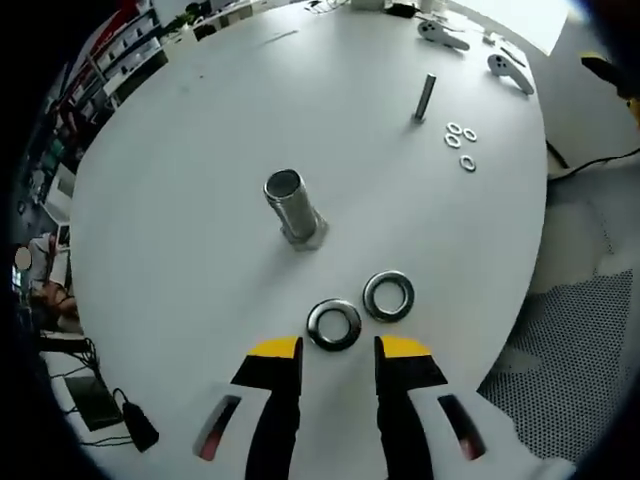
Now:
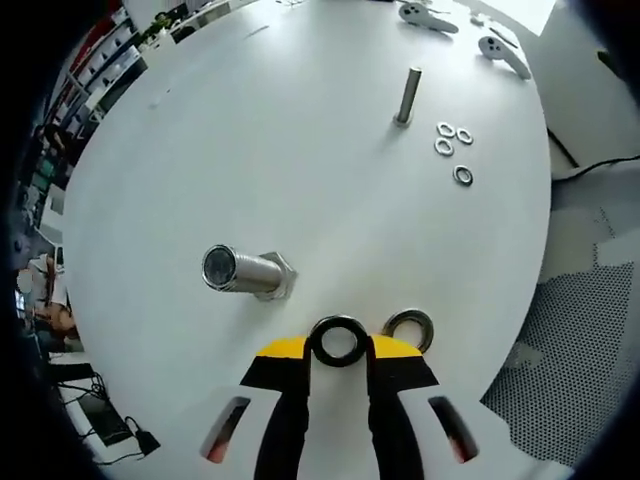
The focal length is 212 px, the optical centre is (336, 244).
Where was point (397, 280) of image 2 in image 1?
[414, 239]
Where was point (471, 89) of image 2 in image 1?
[478, 98]
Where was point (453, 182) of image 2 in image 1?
[459, 168]
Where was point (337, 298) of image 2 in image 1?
[363, 250]
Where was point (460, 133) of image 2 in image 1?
[466, 132]
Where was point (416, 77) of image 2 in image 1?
[431, 82]
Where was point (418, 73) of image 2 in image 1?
[433, 79]
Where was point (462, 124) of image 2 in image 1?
[468, 125]
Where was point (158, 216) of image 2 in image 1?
[191, 179]
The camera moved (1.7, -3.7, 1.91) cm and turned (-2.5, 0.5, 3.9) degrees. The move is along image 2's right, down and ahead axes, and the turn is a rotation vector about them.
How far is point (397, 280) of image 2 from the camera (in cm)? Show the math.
Same point in image 1: (414, 239)
Lens distortion: small
Corrected for the turn = (414, 239) rotated by (2.5, -0.5, -3.9) degrees = (411, 225)
Parallax in y = 225 - 280 = -55 px
Pixels from centre = 225 - 244 = -19 px
Depth = (focal length * move down - pixels from centre * move ahead) / parallax = (212 * (-3.7) - (-19) * 1.91) / (-55) = (-784.4 - (-36.29)) / (-55) = -748.11 / (-55) = 13.6 cm
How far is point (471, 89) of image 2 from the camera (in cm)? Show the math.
Same point in image 1: (478, 98)
Lens distortion: too large to triangulate
Estimated depth: about 17.5 cm
